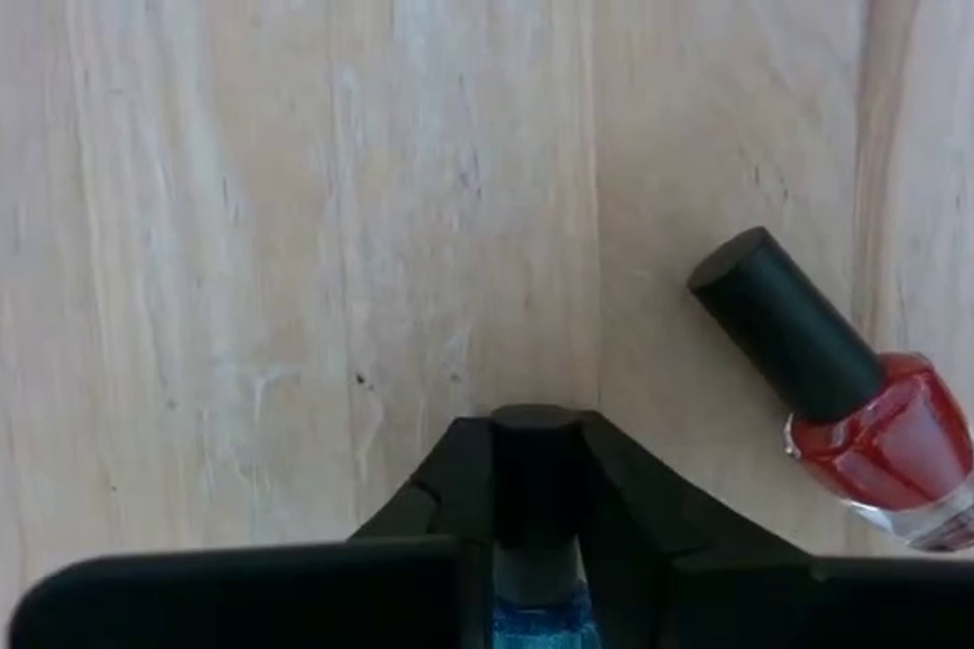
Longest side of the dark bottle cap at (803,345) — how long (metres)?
around 0.031 metres
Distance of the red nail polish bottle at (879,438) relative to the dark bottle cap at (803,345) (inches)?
around 0.8 inches
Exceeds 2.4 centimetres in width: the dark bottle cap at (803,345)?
no
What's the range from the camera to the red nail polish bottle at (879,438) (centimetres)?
around 8.5 centimetres
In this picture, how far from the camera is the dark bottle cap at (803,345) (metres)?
around 0.082 metres
